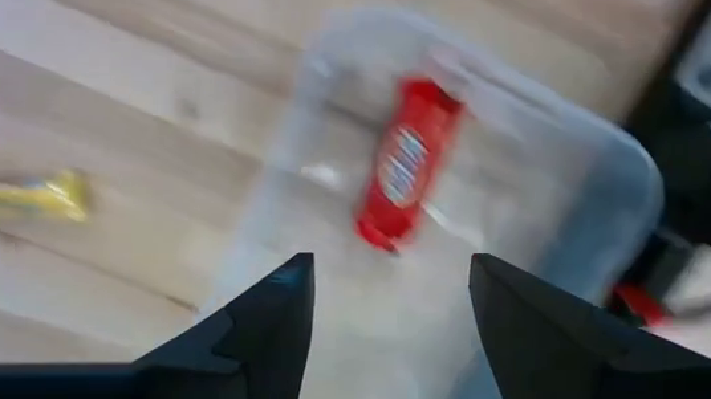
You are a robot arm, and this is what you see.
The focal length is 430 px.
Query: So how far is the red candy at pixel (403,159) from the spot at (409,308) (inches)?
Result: 3.7 inches
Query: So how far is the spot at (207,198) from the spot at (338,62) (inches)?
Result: 3.9 inches
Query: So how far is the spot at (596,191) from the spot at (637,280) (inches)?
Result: 2.0 inches
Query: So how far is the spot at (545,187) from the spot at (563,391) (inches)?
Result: 7.0 inches
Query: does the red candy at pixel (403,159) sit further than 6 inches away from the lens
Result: yes
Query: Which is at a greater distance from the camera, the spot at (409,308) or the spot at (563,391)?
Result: the spot at (409,308)
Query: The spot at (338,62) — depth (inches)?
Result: 8.4 inches
